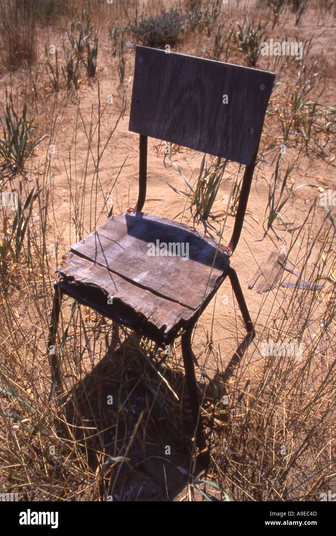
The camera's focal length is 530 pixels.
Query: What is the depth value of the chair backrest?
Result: 1.158 m.
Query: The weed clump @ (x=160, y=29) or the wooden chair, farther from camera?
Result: The weed clump lies farther out.
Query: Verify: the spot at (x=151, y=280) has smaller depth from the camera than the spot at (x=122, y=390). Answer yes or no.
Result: yes
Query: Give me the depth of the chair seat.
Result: Roughly 1.070 m.
